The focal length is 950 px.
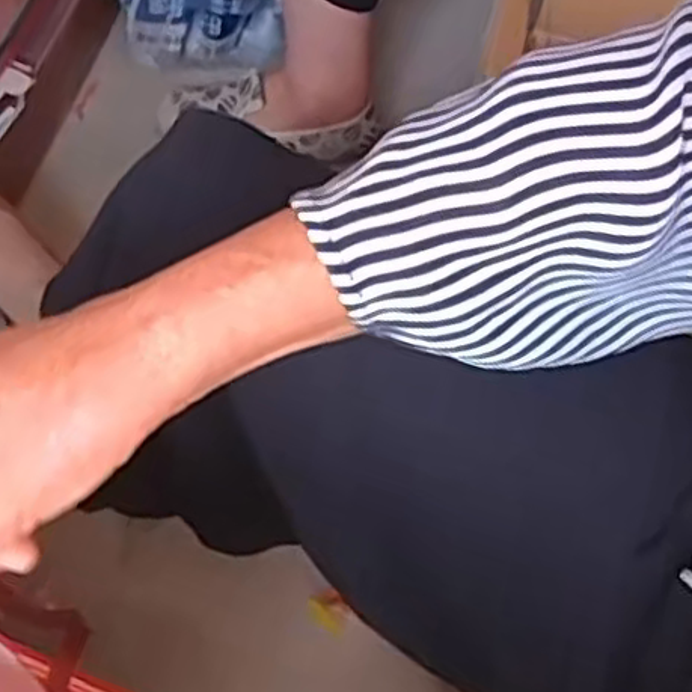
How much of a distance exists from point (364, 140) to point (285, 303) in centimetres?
75.1

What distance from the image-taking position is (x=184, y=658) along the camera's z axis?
29.86 inches

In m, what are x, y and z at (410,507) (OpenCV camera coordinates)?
(0.029, 0.074, 0.487)

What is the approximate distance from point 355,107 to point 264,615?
51.1 cm

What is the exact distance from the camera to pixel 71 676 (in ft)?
1.85

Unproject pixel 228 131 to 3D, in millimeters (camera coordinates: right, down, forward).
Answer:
(-57, -104, 450)

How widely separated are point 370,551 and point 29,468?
0.26m

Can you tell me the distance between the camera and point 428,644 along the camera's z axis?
0.51m

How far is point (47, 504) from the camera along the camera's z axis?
0.29m

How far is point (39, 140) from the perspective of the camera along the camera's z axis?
1.05 metres

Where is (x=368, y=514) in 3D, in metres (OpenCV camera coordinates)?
(0.009, 0.080, 0.501)

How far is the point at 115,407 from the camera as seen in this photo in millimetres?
283

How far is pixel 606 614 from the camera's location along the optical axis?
44.6cm

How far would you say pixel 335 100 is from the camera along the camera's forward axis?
0.98 metres

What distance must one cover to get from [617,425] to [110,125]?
78.1 cm

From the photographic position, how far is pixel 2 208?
802mm
